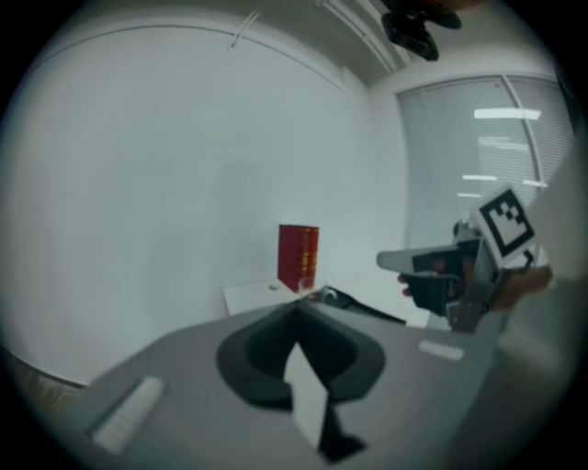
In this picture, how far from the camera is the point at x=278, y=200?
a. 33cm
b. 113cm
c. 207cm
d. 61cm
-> d
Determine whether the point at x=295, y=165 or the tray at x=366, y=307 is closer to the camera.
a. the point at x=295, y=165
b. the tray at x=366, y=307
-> b
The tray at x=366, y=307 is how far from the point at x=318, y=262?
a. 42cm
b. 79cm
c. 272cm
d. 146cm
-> a
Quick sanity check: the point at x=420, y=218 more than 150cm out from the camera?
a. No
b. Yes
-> a
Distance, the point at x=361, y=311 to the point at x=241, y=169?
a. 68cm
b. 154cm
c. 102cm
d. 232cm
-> a
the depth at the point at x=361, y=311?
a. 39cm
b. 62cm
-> a
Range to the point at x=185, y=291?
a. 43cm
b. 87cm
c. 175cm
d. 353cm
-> a
